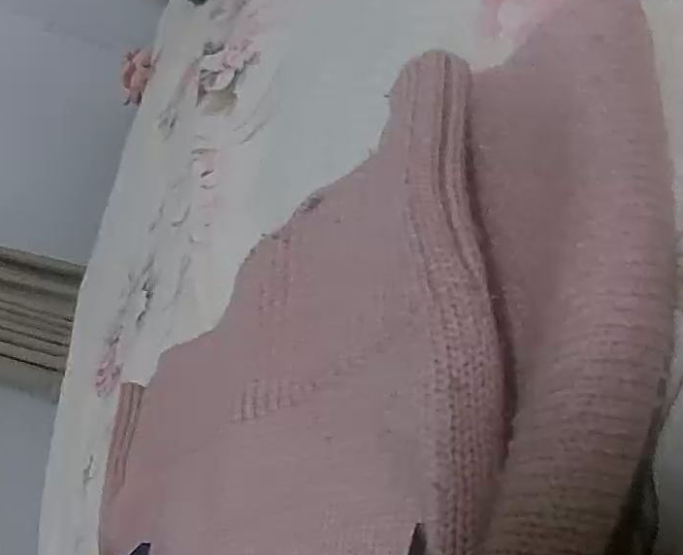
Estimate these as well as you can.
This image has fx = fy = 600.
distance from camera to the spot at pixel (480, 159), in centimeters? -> 14.1 centimeters
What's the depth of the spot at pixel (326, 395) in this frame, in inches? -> 7.6 inches
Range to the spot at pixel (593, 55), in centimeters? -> 11.6 centimeters
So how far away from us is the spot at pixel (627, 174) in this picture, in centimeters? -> 10.0 centimeters
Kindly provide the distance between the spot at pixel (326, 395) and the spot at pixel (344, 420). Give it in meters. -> 0.019 meters
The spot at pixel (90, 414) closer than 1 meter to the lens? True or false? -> true
